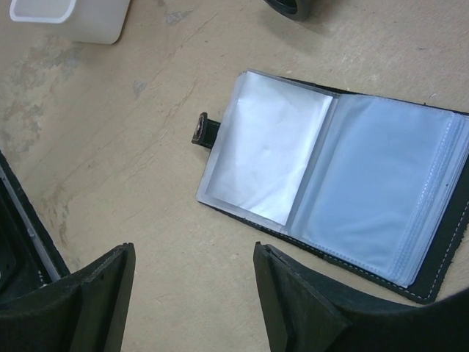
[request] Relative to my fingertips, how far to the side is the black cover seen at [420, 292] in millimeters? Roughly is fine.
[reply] right: 121
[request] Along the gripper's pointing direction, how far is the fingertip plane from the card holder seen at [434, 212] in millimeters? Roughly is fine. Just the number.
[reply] 19
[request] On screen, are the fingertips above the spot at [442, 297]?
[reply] yes
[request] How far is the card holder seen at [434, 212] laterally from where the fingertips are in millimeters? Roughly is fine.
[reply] right: 127
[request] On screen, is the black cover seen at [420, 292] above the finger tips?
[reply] no
